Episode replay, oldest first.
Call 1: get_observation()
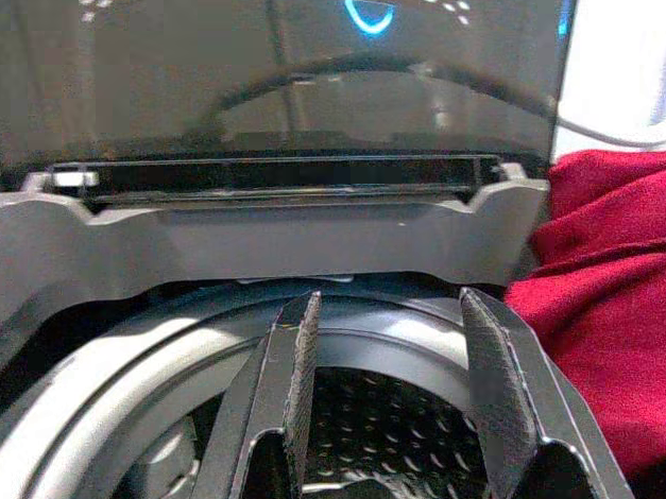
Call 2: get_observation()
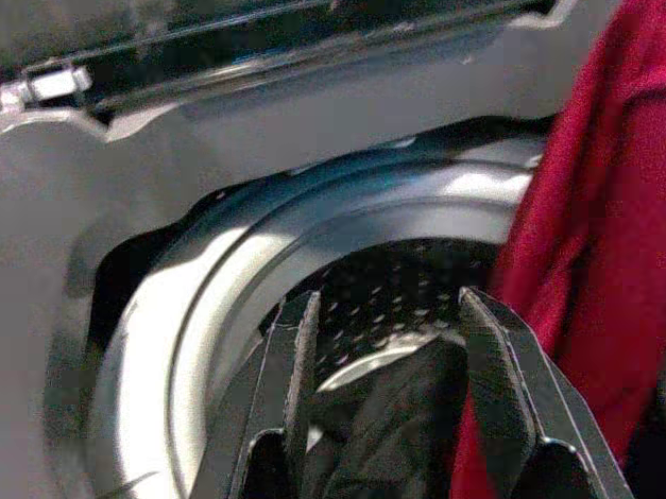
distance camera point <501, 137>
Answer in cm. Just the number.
37.5
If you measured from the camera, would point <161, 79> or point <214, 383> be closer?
point <161, 79>
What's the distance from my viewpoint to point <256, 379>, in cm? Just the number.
7.6
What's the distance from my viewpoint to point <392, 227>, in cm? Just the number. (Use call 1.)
33.6
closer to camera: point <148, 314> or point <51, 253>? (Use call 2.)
point <51, 253>
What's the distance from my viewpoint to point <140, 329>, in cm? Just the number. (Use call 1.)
36.0
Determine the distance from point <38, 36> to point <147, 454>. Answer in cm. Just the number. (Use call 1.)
32.5
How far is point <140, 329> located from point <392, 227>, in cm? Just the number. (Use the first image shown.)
22.3
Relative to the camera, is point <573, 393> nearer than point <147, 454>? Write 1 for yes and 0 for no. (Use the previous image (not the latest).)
1
